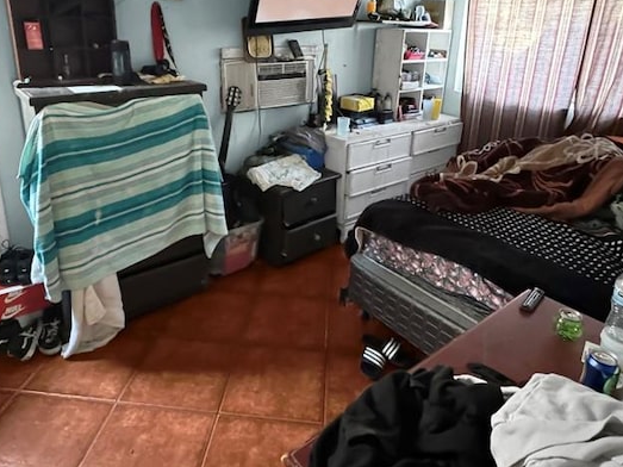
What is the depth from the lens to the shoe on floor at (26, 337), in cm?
227.5
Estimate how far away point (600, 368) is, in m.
1.033
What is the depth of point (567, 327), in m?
1.319
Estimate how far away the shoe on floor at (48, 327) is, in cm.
233.8
